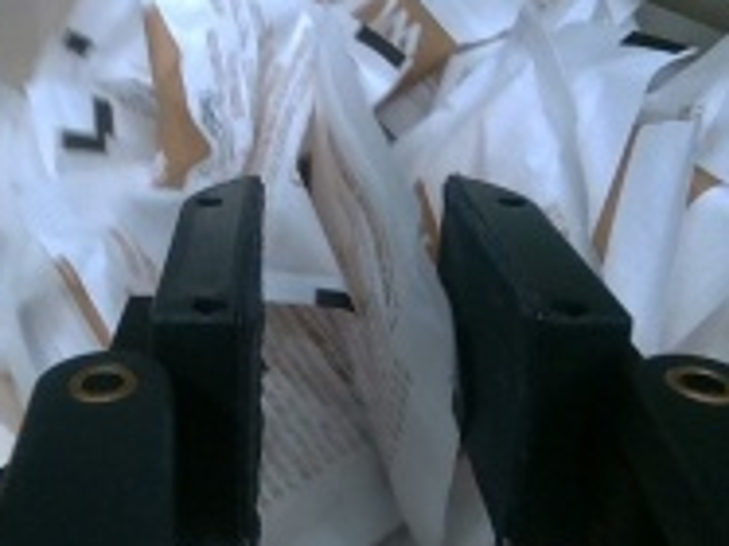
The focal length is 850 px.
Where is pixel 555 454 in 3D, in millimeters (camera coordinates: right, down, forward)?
(17, 16, 79)

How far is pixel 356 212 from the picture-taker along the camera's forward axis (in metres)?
0.10

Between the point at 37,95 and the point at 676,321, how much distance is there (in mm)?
102

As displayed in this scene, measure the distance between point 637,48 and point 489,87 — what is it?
0.058 ft

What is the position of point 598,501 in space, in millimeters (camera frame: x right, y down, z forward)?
(20, 20, 79)

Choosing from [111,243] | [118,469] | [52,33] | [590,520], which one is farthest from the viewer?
[52,33]

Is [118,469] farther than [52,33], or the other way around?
[52,33]

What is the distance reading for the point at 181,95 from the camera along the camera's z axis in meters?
0.12

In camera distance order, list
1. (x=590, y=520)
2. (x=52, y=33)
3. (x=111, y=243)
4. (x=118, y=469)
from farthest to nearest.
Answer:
(x=52, y=33)
(x=111, y=243)
(x=590, y=520)
(x=118, y=469)

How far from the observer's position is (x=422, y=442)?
0.10 m

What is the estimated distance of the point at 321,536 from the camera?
0.10m

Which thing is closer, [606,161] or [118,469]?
[118,469]

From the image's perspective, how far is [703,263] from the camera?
0.11 m

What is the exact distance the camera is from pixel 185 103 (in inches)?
4.75

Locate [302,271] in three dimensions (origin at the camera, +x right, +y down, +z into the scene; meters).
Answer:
(-0.008, 0.000, 0.107)

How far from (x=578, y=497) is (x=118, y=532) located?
0.04 meters

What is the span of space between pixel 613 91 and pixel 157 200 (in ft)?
0.19

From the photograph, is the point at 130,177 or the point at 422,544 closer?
the point at 422,544

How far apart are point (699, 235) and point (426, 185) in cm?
3.3

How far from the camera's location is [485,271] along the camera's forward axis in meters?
0.09

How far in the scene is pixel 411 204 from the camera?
103 mm

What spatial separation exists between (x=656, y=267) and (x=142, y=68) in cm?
8.9

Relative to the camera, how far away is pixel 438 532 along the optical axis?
0.09 m
